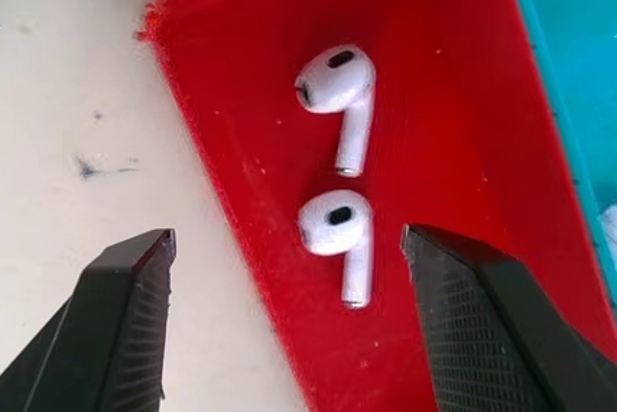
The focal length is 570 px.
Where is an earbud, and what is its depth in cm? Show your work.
Pixel: (335, 83)
Edge pixels: (309, 110), (372, 110)
Size in the image = 372 - 309 = 63 px
Actual size ≈ 1.8 cm
Distance = focal length · actual size / size in the image = 570 · 1.8 / 63 = 16.3 cm
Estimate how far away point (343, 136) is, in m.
0.162
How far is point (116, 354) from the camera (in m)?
0.068
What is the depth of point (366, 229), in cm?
16.3
